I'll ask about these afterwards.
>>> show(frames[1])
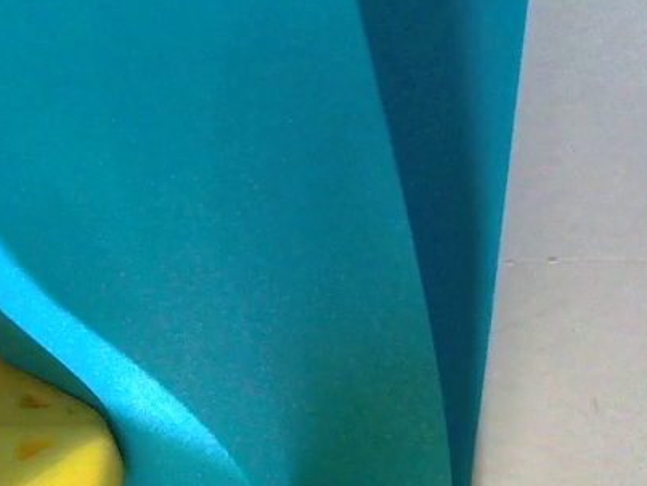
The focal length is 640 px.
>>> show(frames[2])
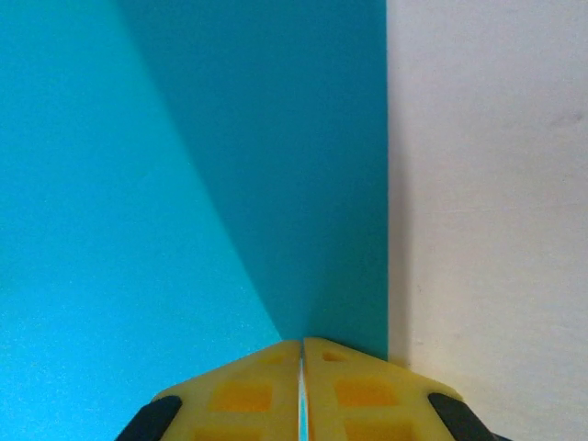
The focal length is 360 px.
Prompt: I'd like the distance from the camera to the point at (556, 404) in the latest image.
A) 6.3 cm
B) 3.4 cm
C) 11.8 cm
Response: A

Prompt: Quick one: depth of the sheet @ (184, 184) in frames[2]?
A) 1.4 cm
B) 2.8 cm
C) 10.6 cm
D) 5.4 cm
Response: C

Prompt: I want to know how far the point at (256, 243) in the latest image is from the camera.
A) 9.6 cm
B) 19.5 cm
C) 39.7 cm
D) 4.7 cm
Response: A

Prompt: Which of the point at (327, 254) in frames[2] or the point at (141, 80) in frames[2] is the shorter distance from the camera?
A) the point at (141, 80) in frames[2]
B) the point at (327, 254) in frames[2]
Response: B

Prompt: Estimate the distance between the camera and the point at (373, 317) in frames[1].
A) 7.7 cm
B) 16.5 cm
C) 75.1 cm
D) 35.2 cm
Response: A

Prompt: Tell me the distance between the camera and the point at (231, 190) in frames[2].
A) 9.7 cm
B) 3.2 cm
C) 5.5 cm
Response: A

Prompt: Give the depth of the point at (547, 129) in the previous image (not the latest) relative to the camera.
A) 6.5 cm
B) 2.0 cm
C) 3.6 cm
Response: A

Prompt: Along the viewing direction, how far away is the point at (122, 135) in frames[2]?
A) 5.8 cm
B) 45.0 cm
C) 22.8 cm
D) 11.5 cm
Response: D

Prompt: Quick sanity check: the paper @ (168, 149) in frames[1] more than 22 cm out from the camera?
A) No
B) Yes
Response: A

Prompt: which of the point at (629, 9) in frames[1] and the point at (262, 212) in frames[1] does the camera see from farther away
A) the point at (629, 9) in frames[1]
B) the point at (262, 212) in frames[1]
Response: B

